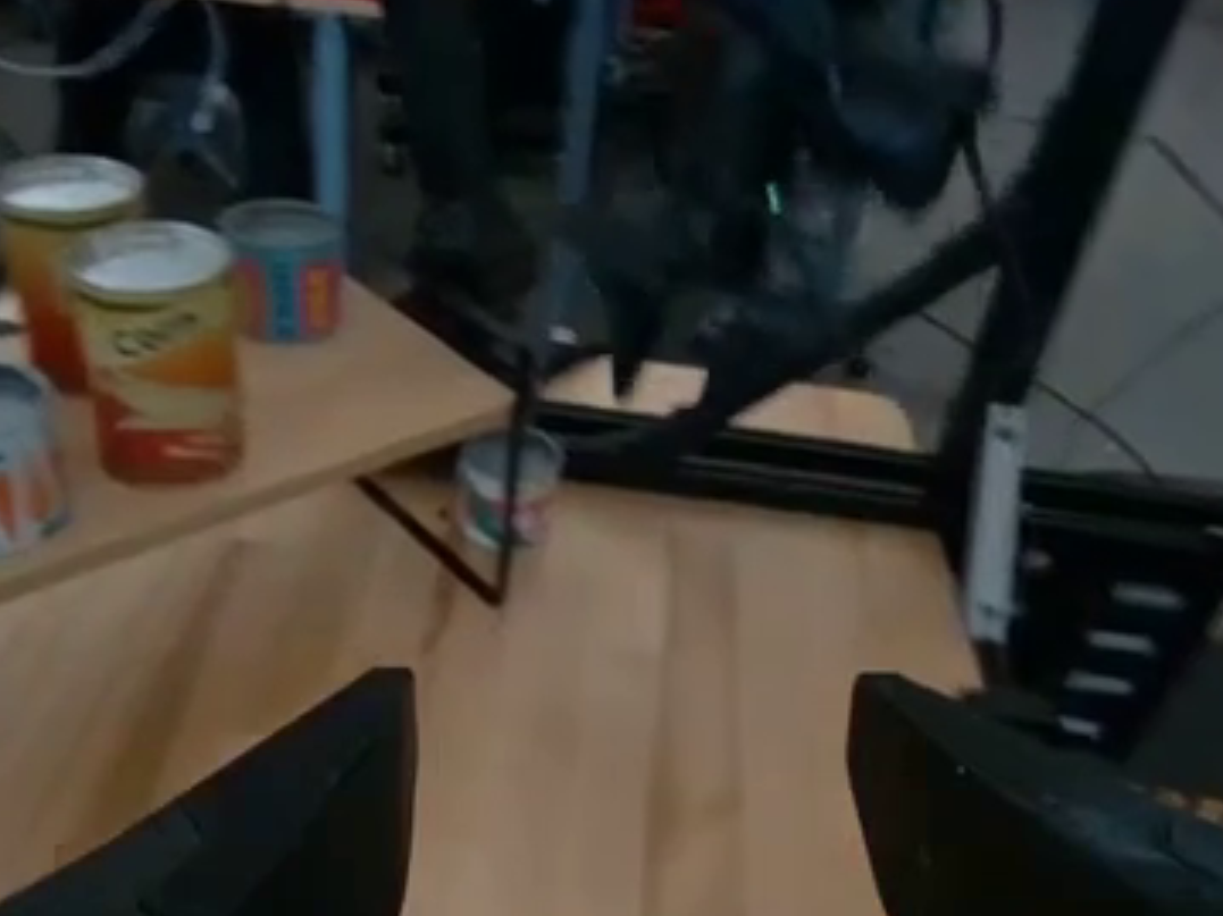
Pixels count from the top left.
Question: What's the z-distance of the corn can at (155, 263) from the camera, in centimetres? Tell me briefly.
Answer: Relative to the camera, the corn can at (155, 263) sits at a depth of 46.5 cm.

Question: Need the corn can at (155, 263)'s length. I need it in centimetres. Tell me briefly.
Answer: The longest visible dimension of the corn can at (155, 263) is 11.5 cm.

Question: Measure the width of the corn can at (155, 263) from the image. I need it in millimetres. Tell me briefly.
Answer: The breadth of the corn can at (155, 263) is about 62 mm.

